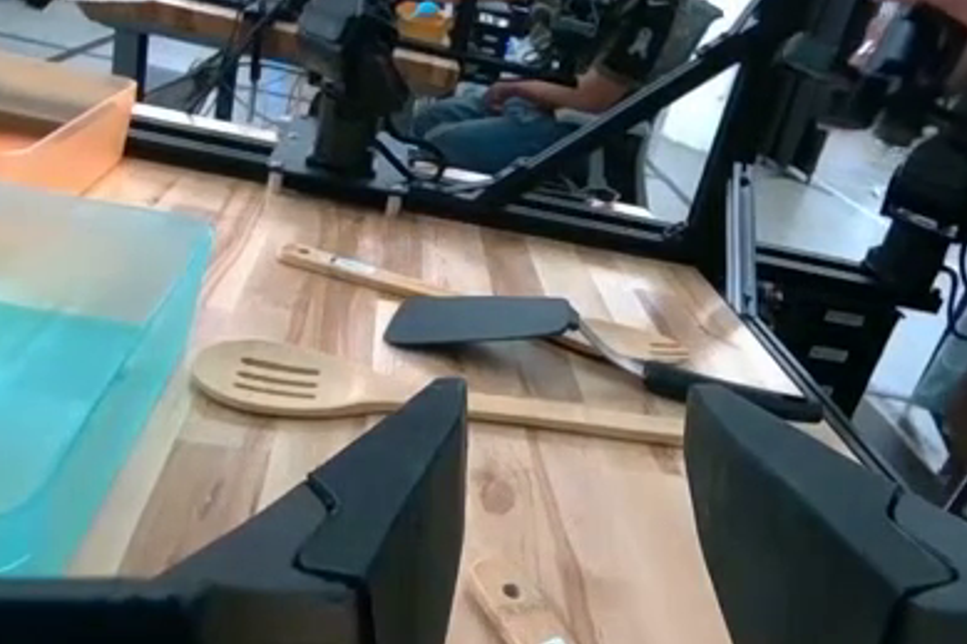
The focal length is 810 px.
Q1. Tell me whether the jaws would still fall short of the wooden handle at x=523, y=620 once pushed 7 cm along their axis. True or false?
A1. True

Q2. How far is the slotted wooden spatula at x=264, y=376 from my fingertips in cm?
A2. 32.9

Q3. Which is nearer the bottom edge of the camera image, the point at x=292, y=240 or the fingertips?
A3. The fingertips

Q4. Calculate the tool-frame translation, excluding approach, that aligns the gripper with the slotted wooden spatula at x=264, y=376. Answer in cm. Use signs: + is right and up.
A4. [-13.6, -12.4]

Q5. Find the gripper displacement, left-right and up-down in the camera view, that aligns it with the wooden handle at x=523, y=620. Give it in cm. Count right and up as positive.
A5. [-0.6, -16.4]

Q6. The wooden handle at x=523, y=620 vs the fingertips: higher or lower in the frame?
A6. Lower

